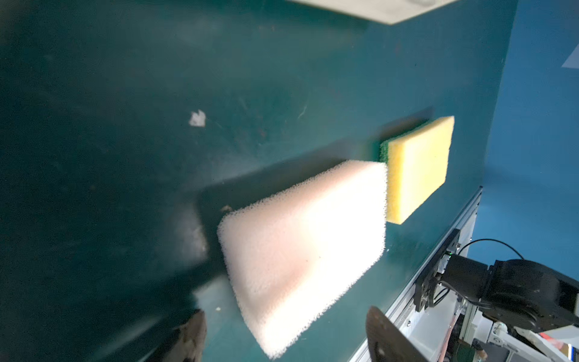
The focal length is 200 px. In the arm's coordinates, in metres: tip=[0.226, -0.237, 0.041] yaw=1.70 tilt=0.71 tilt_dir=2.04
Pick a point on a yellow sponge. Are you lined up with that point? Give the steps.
Yellow sponge: pixel (416, 169)
Spot straight below the gripper: (282, 306)
Offset right in the image ≈ 0.149 m
Offset up in the image ≈ 0.048 m
Image right, in the arm's axes = (cos(yaw), sin(yaw)) = (cos(1.70), sin(1.70)) = (-0.129, 0.992)
Image up, in the arm's axes = (-sin(yaw), cos(yaw)) = (-0.992, -0.129)
Move = offset right * image right + offset up * image up = 0.149 * (-0.129, 0.992) + 0.048 * (-0.992, -0.129) = (-0.067, 0.142) m
Target = tip + move = (0.226, -0.237) + (-0.067, 0.142) = (0.159, -0.095) m
Length of the move = sqrt((-0.067)^2 + 0.142^2) = 0.157 m
Lined up (within 0.02 m)? 0.157 >= 0.02, so no
